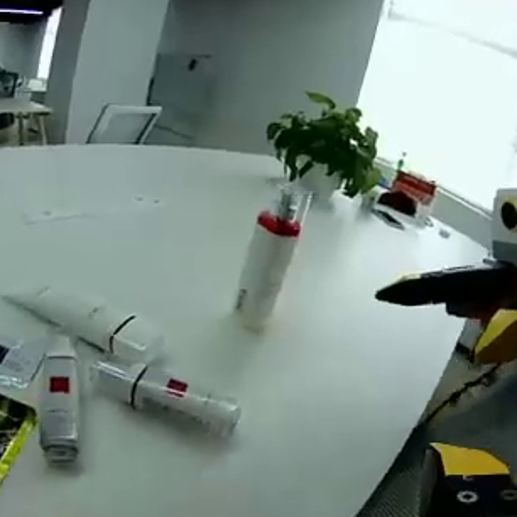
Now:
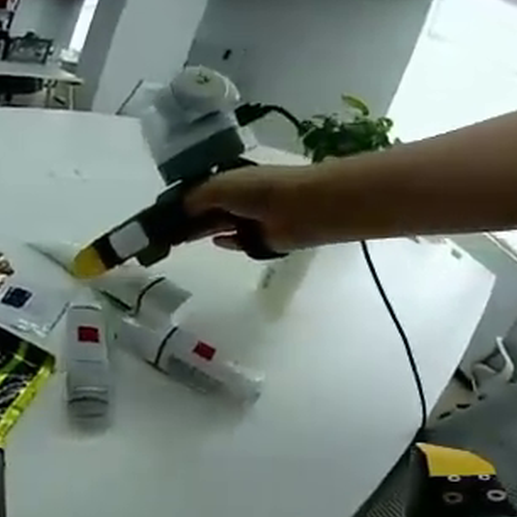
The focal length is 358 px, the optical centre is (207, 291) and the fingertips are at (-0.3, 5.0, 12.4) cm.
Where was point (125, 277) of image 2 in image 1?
[98, 320]
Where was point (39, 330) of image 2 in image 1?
[20, 384]
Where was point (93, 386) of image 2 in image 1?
[63, 434]
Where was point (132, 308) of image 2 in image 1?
[107, 350]
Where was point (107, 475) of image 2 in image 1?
[90, 515]
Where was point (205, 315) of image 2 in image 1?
[180, 347]
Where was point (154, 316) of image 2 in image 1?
[128, 356]
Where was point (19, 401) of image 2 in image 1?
[7, 455]
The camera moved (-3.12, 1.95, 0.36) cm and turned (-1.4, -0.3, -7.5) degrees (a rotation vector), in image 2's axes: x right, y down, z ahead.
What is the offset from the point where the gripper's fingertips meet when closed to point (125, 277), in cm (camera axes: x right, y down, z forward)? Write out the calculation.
Same point in image 1: (98, 320)
Lens distortion: too large to triangulate
Estimated depth ≈ 33.8 cm
Right of the camera ≈ -7.9 cm
Down from the camera ≈ -1.3 cm
Offset = (right, down, depth) - fingertips = (-7.9, -1.3, 33.8) - (-0.3, 5.0, 12.4) = (-7.6, -6.3, 21.4) cm
Between the fingers? no
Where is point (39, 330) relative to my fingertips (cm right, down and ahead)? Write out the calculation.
Same point in image 1: (20, 384)
Lens distortion: too large to triangulate
Estimated depth ≈ 26.4 cm
Right of the camera ≈ -13.5 cm
Down from the camera ≈ 3.1 cm
Offset = (right, down, depth) - fingertips = (-13.5, 3.1, 26.4) - (-0.3, 5.0, 12.4) = (-13.2, -1.9, 14.0) cm
Between the fingers? no
